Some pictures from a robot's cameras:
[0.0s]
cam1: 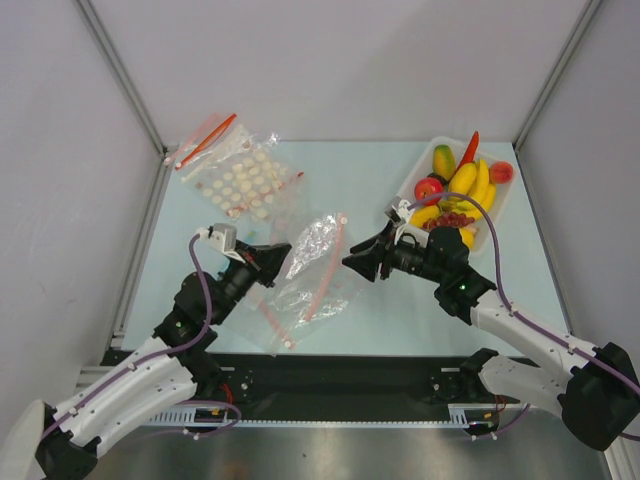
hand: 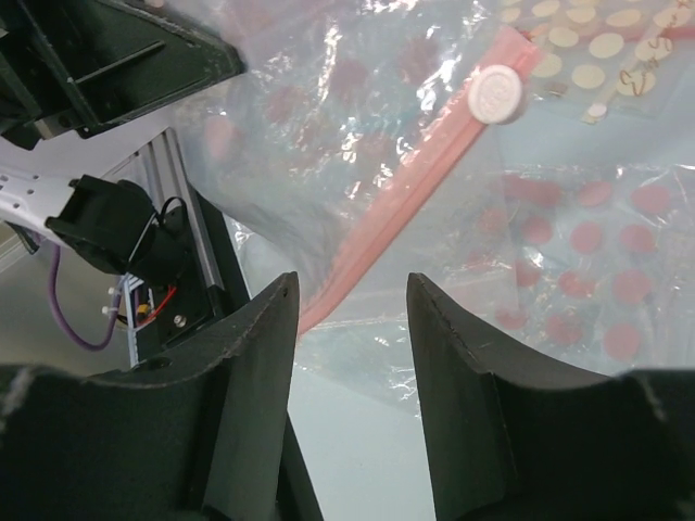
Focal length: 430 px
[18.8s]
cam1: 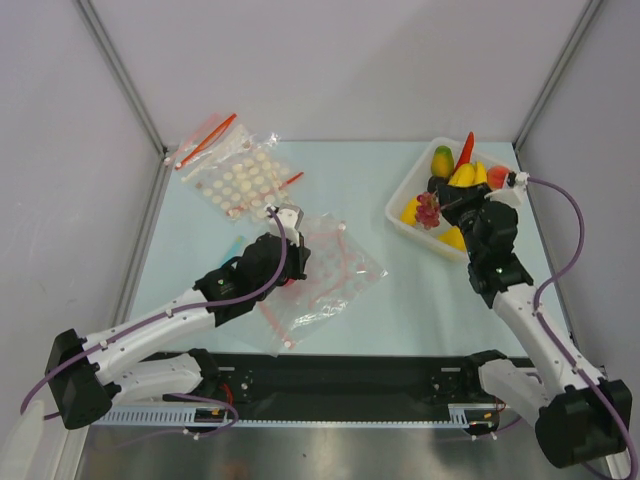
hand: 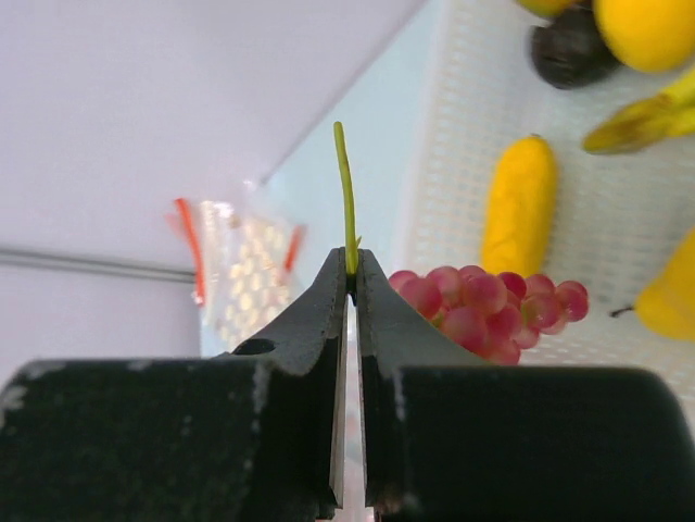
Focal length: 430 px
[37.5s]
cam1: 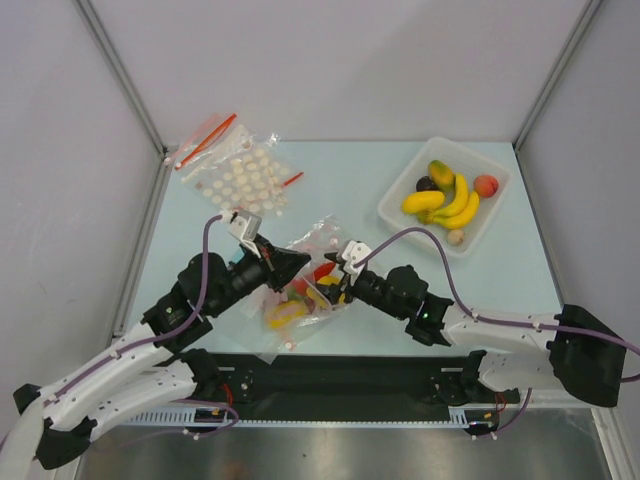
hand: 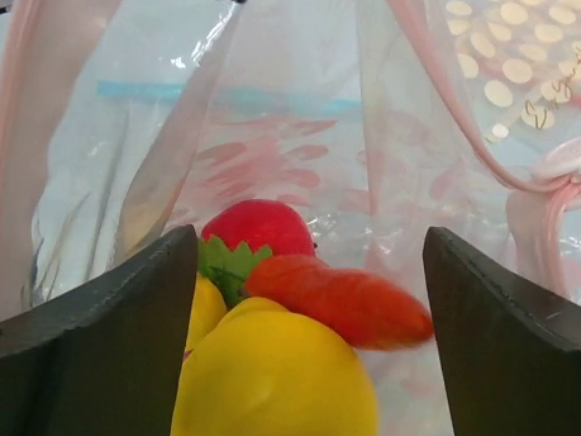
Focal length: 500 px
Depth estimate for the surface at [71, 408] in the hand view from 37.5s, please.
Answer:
79 mm
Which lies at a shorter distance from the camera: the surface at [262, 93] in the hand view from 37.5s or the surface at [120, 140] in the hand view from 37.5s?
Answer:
the surface at [120, 140] in the hand view from 37.5s
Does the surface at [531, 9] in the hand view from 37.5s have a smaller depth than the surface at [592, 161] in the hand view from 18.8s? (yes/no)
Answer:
no
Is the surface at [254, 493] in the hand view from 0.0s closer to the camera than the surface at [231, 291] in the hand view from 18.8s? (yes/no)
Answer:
yes
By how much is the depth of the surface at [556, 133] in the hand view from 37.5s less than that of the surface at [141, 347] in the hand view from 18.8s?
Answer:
327 mm
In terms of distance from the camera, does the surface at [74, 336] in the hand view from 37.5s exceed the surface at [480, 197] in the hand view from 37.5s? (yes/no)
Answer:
no
